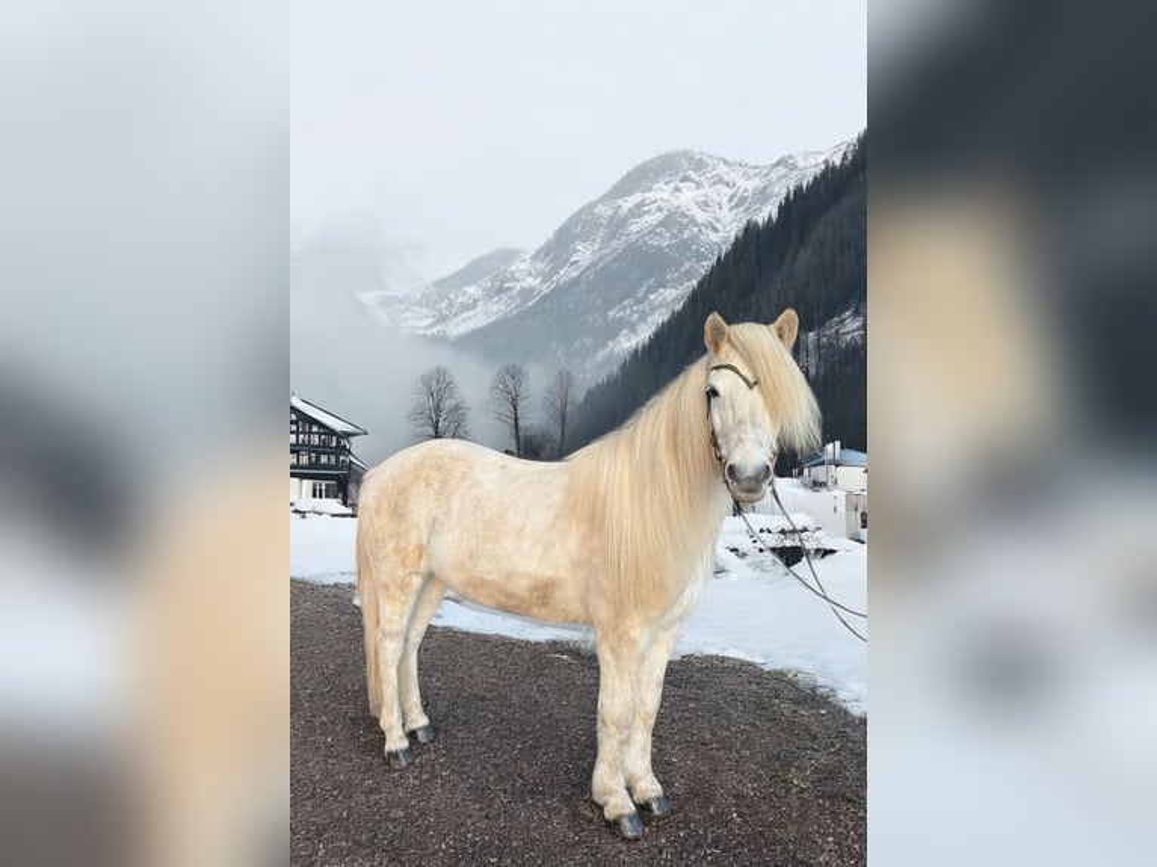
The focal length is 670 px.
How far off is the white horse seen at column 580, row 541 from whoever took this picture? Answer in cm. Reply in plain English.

Seen from the camera, the white horse seen at column 580, row 541 lies at a depth of 238.9 cm.

